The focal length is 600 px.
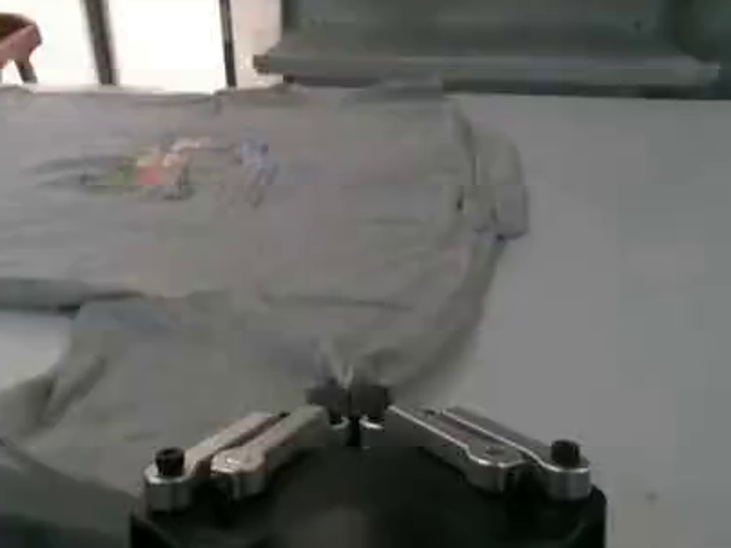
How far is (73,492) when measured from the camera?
8.41 inches

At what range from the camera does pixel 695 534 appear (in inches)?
7.84

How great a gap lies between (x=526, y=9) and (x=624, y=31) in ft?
0.782

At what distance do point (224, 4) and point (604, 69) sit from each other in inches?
28.94

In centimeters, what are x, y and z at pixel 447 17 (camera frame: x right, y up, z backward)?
(20.1, 63.8, -149.7)

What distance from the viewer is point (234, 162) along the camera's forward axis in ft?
1.709

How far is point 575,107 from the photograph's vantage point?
678 millimetres

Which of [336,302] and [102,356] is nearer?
[102,356]

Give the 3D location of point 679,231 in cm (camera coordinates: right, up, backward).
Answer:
(20.4, 2.8, -40.0)

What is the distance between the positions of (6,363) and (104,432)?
0.081 meters

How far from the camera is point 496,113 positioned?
2.156 feet

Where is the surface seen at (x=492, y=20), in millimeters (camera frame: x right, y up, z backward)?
(311, 623, -1489)

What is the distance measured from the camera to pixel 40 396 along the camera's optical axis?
0.242 metres

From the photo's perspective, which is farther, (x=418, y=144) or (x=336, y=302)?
(x=418, y=144)

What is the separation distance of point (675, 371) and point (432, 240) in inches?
6.30

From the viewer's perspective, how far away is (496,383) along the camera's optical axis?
264mm

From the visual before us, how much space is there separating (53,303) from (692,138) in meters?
0.560

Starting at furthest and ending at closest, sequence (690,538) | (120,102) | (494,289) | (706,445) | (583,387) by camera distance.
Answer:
(120,102) > (494,289) > (583,387) > (706,445) > (690,538)

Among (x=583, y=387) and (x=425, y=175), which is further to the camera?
(x=425, y=175)

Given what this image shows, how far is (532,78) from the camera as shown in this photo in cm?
117.5

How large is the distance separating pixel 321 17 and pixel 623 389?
1475 millimetres

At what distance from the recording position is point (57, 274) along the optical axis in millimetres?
343

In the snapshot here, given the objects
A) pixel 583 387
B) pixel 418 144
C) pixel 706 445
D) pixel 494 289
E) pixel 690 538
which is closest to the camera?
pixel 690 538
